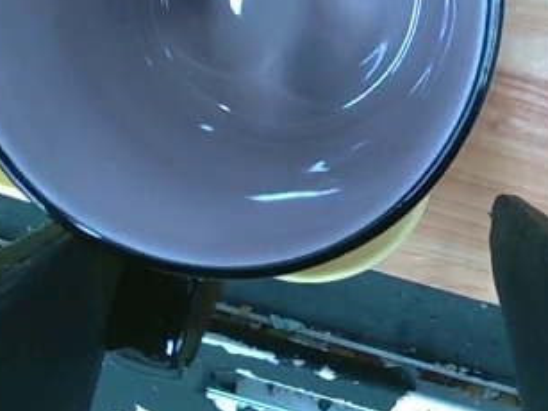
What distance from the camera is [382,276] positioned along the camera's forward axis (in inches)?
8.48

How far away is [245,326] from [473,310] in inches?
2.83

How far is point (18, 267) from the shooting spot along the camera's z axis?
106 millimetres

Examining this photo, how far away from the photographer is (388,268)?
210mm

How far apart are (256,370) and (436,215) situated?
0.255ft

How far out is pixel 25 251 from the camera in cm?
11.4

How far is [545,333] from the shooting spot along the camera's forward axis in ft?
0.369

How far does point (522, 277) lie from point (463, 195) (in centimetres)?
7.6

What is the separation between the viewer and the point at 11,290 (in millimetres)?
102

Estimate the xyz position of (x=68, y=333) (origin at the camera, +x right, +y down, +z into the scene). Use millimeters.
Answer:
(-34, 21, 123)

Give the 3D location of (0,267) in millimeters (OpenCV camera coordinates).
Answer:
(-40, 9, 107)

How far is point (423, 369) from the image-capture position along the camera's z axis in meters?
0.224

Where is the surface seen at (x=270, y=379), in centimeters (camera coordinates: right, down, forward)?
(-0.1, 5.5, 23.1)

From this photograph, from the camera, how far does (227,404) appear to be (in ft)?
0.773

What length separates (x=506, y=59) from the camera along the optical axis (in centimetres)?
18.4
